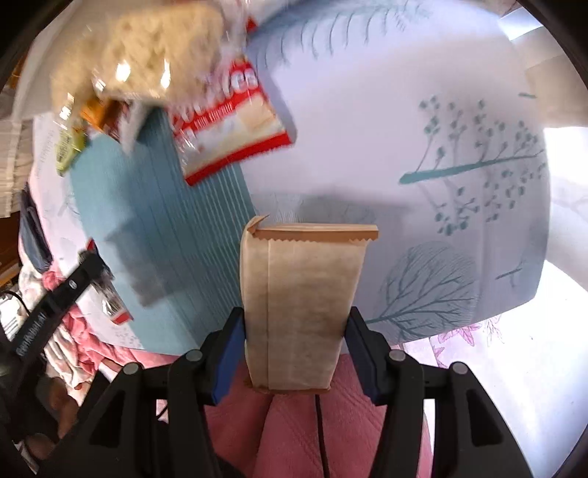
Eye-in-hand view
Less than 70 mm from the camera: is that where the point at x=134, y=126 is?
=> nope
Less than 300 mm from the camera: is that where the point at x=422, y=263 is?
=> yep
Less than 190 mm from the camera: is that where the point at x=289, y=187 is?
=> yep
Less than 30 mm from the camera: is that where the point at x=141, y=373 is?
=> nope
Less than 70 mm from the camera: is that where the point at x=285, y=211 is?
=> nope
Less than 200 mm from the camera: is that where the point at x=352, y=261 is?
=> yep
